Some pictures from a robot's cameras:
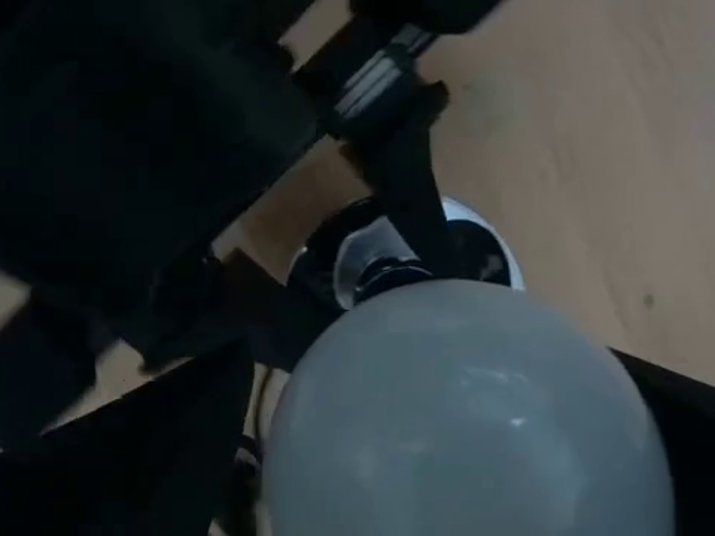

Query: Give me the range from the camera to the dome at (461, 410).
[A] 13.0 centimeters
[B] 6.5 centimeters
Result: [B] 6.5 centimeters
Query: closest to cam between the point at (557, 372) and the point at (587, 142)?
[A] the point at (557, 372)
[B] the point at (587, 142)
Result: [A] the point at (557, 372)
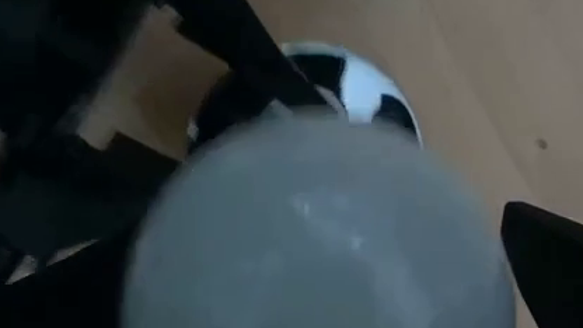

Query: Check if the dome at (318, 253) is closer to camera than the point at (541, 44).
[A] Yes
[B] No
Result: [A] Yes
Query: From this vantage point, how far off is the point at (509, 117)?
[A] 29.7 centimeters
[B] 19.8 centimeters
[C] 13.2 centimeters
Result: [B] 19.8 centimeters
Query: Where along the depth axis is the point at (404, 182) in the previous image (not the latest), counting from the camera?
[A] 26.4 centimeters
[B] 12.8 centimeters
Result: [B] 12.8 centimeters
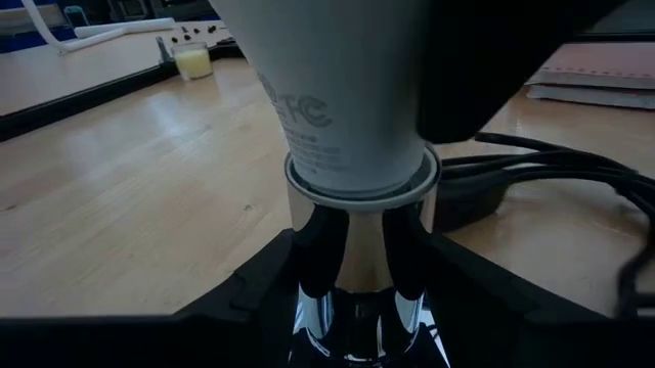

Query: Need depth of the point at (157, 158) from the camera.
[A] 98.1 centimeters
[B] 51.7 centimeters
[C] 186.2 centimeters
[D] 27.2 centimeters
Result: [D] 27.2 centimeters
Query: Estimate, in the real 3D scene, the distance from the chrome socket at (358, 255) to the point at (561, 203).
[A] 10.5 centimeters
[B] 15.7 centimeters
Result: [B] 15.7 centimeters
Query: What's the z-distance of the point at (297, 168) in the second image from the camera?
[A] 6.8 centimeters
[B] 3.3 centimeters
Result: [A] 6.8 centimeters
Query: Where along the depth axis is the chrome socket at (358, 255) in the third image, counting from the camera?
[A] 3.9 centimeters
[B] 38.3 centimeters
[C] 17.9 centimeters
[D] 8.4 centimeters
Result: [D] 8.4 centimeters
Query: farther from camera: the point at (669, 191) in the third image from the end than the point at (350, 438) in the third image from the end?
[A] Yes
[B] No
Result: [A] Yes
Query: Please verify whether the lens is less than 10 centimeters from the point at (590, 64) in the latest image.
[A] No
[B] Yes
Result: [A] No
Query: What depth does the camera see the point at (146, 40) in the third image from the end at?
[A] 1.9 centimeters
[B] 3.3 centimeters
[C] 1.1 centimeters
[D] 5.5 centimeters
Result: [D] 5.5 centimeters
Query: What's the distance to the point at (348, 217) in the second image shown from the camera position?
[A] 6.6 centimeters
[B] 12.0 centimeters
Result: [A] 6.6 centimeters
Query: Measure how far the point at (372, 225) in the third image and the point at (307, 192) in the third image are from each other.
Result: 1.7 centimeters.
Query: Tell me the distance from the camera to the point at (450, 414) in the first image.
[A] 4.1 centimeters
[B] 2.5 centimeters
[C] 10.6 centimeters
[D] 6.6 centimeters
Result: [D] 6.6 centimeters
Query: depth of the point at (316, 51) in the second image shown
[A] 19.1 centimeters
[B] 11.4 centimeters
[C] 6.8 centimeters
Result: [A] 19.1 centimeters
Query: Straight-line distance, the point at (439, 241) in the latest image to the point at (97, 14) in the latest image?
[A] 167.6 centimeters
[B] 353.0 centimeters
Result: [B] 353.0 centimeters
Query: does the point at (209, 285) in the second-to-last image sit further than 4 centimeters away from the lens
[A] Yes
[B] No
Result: [A] Yes
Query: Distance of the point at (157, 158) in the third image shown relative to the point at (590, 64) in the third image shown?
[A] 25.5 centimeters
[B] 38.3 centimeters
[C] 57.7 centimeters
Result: [B] 38.3 centimeters
